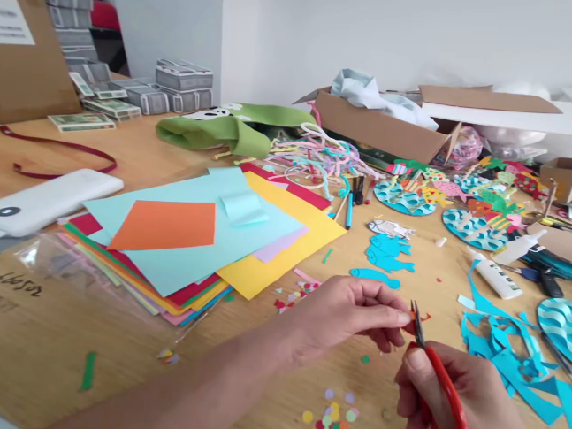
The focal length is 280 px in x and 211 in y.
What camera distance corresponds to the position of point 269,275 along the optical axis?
377 mm

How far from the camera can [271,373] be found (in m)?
0.23

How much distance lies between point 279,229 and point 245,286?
0.12 meters

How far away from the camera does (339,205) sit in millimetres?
513

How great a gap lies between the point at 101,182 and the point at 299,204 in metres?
0.30

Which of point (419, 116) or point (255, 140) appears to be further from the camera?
point (419, 116)

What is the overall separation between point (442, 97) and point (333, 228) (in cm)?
58.9

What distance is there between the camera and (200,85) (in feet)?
2.41

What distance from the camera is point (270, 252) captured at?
1.316ft

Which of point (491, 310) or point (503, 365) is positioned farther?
point (491, 310)

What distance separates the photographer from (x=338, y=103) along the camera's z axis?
57.4 centimetres

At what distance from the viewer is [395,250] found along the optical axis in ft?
1.47

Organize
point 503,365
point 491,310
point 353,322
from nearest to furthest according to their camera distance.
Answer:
point 353,322 → point 503,365 → point 491,310

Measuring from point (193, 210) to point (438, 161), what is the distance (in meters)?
0.64

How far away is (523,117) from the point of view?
22.03 inches

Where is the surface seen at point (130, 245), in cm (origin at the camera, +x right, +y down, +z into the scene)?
(-18.7, 4.9, 39.0)

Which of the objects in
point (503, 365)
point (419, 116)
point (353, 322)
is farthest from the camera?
point (419, 116)

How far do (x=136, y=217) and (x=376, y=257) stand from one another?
0.36m

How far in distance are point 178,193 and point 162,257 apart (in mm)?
149

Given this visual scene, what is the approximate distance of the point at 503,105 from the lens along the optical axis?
60.3 cm

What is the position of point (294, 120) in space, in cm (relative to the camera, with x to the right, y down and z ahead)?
(2.0, -27.6, 59.5)

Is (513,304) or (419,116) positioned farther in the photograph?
(419,116)

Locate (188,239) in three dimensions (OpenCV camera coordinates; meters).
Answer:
(-0.124, 0.041, 0.404)
